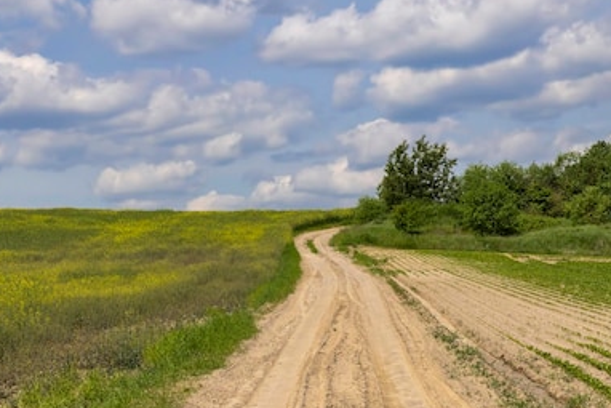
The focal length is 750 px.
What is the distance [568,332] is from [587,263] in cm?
3525

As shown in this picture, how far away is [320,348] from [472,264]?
111ft

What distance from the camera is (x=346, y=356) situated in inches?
629

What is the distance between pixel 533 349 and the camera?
16562 mm

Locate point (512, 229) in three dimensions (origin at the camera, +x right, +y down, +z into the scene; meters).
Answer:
(20.73, 2.59, 76.55)

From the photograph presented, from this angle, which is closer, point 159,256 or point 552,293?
point 552,293

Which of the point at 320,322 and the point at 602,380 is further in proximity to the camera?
the point at 320,322

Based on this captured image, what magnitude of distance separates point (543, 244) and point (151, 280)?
4959 centimetres

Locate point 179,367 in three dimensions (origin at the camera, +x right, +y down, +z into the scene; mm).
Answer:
(-2394, 3110, 14214)

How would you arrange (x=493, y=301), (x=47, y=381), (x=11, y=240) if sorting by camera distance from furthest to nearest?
(x=11, y=240)
(x=493, y=301)
(x=47, y=381)

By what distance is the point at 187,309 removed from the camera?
21429 mm

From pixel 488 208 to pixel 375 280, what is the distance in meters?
43.0

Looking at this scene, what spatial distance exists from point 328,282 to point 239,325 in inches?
590

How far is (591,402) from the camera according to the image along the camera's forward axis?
1171cm

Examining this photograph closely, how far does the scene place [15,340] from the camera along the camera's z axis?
50.1ft

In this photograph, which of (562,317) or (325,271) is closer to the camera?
(562,317)

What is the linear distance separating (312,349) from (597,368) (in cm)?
586

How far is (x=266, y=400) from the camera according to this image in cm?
1192

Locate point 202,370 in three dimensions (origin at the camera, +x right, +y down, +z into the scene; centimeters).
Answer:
(-198, 320, 1435)

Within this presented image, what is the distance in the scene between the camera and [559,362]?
1487cm

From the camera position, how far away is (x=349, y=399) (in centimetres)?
1197

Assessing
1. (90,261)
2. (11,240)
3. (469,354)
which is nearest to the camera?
(469,354)

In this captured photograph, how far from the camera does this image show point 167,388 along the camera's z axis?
12.6 m
